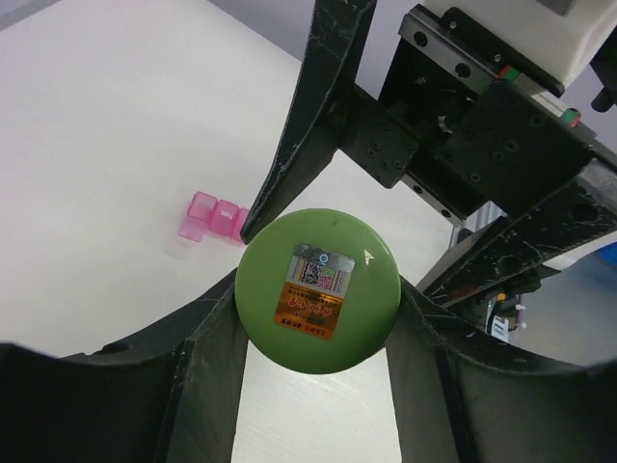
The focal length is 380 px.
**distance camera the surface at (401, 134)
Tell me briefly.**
I'd estimate 0.175 metres.

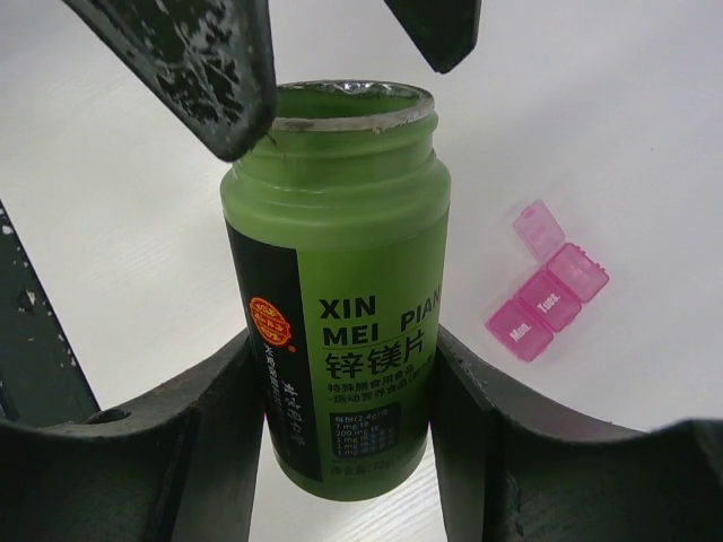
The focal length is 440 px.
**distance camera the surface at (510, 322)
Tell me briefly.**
I'd estimate 0.305 metres.

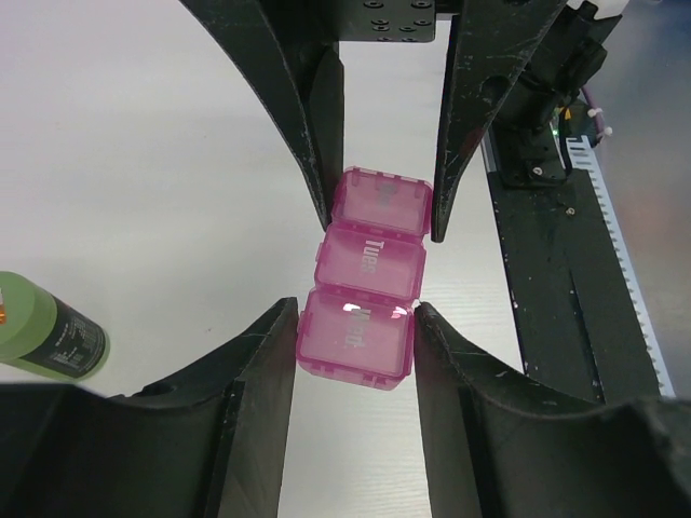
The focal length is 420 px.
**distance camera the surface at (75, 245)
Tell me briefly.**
I'd estimate 0.378 metres.

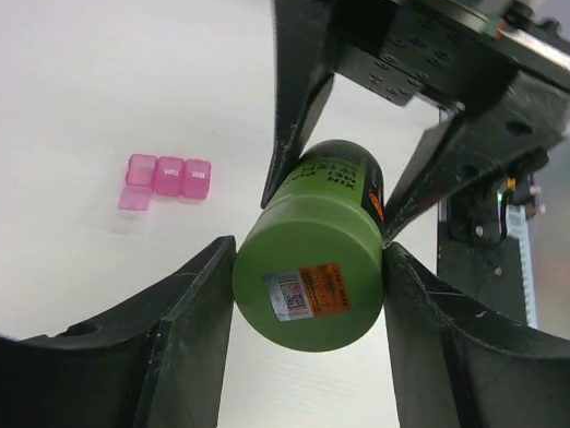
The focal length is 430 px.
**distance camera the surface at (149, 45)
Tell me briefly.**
I'd estimate 0.562 metres.

